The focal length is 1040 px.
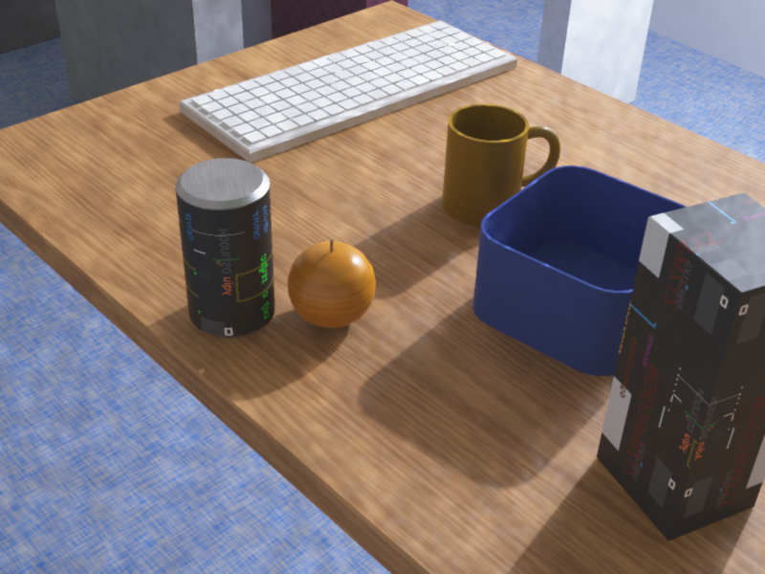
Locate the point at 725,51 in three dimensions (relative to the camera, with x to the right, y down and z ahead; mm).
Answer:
(1094, -752, 3319)

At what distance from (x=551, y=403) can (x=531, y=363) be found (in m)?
0.044

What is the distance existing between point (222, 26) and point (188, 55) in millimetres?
104

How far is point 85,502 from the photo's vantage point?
5.920 feet

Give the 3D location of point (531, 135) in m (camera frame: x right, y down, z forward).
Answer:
(0.129, -0.132, 0.906)

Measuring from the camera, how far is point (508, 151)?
2.864 feet

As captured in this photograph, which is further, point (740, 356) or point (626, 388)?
point (626, 388)

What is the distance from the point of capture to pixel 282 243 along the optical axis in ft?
2.906

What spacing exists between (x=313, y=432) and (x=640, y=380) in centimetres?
22.2

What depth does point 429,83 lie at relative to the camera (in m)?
1.106

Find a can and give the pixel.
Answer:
[227,246]

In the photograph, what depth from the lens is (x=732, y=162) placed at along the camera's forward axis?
101.8 centimetres

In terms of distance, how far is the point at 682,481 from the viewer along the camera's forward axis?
0.611 meters

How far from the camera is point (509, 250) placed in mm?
754

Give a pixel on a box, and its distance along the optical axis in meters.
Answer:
[692, 368], 0.576 meters

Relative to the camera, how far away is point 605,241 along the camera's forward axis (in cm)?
87.1

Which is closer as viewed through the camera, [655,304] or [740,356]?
[740,356]

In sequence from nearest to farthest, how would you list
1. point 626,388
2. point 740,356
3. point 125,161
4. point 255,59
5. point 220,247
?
point 740,356 < point 626,388 < point 220,247 < point 125,161 < point 255,59

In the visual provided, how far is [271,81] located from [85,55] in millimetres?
1932
